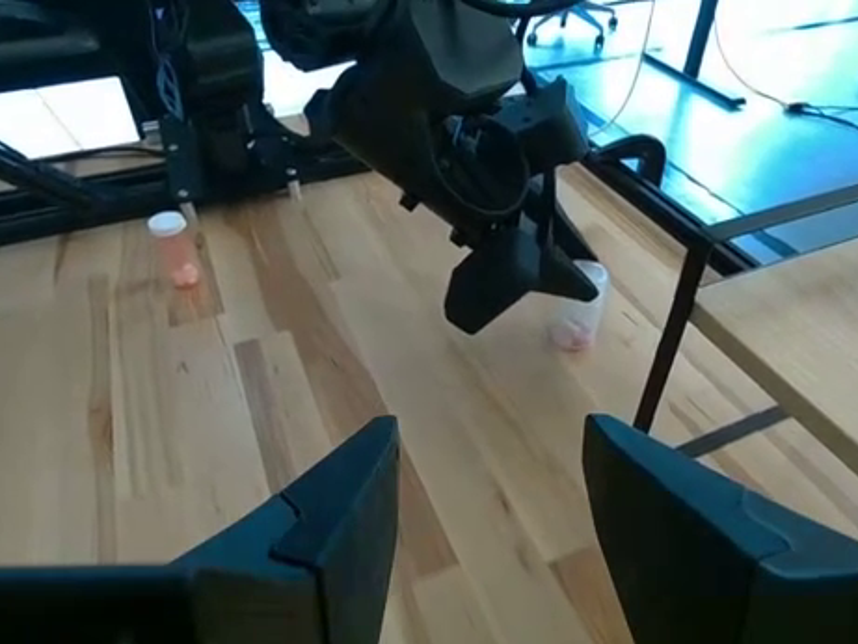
Estimate how much forward motion is left before the fingertips draw level with the white cap at x=168, y=222. I need it in centimetres. -> 38.2 cm
I'm aiming for the white cap at x=168, y=222: left or right from here? -> left
